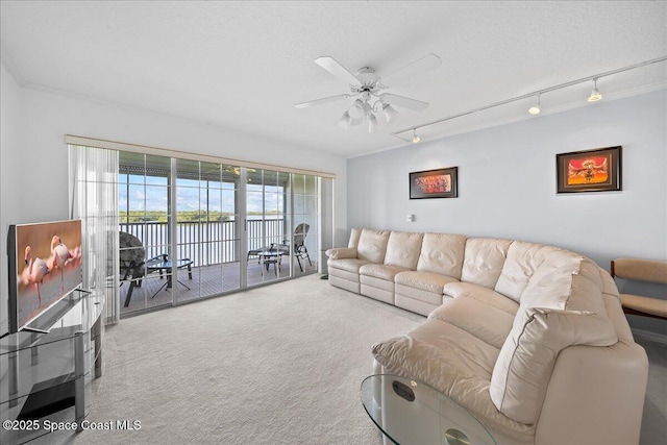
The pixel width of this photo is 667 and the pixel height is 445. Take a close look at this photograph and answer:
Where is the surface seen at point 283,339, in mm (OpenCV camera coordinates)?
(-518, 1222, 2588)

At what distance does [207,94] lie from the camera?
2645 millimetres

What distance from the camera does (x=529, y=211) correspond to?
323 cm

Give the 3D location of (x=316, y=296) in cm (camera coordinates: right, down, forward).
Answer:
(-27, 117, 390)

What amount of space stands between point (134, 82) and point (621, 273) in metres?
5.22

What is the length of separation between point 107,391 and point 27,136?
2.54m

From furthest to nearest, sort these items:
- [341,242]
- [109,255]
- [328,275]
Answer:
[341,242], [328,275], [109,255]

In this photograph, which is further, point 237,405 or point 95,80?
point 95,80

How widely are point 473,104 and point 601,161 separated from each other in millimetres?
1495

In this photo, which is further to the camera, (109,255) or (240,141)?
(240,141)

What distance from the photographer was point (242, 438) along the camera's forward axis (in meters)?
1.46

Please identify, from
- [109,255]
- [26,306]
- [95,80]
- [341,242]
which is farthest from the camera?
[341,242]

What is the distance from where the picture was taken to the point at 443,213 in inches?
162

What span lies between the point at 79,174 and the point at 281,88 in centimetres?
240

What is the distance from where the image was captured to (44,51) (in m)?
1.93

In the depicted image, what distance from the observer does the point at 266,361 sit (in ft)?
7.25

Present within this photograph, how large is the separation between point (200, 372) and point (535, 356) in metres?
2.30

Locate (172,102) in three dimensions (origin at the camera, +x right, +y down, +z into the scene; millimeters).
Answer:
(-1863, -1387, 2859)

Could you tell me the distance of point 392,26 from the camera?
5.47 feet

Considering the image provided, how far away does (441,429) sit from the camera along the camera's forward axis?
114 cm

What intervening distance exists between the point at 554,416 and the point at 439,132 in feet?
12.3

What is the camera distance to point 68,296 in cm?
228

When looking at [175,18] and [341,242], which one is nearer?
[175,18]
